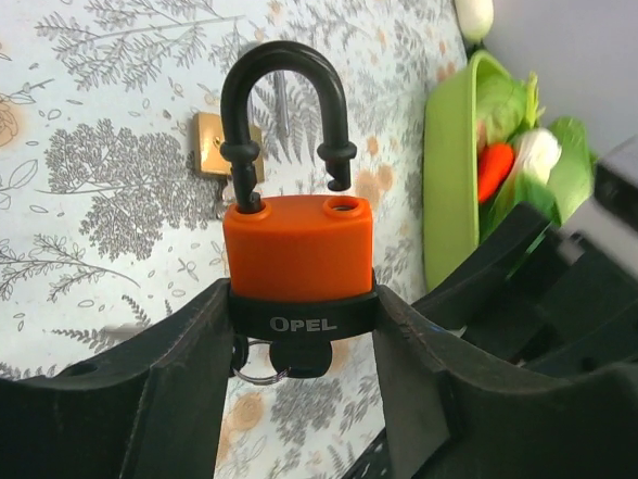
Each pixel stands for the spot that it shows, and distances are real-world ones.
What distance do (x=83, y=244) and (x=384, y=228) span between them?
31.5 cm

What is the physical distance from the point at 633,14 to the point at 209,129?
24.87 inches

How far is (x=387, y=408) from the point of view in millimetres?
122

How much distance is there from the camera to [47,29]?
0.243m

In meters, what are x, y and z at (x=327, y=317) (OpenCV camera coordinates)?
(0.002, 0.023, 0.126)

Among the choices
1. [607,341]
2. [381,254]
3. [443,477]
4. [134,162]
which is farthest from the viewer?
[381,254]

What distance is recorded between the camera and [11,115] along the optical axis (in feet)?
0.738

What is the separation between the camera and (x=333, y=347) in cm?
39.7

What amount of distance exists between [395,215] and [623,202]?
0.900 ft

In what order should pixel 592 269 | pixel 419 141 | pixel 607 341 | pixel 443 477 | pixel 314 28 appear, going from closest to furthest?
pixel 443 477 < pixel 607 341 < pixel 592 269 < pixel 314 28 < pixel 419 141

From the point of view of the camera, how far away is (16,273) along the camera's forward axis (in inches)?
8.66

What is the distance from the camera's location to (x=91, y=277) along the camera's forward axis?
9.75 inches

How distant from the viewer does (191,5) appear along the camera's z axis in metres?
0.319

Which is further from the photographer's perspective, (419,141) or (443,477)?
(419,141)

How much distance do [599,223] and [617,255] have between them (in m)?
0.021

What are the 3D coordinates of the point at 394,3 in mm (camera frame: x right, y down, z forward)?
(97, -303, 546)

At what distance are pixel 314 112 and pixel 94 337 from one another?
0.275 meters

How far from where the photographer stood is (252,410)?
323mm

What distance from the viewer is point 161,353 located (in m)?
0.084

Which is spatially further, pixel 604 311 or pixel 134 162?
pixel 134 162

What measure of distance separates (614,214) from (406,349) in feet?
0.692

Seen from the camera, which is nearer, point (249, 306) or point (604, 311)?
point (249, 306)

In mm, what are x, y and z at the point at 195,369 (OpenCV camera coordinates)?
(-29, 30, 98)
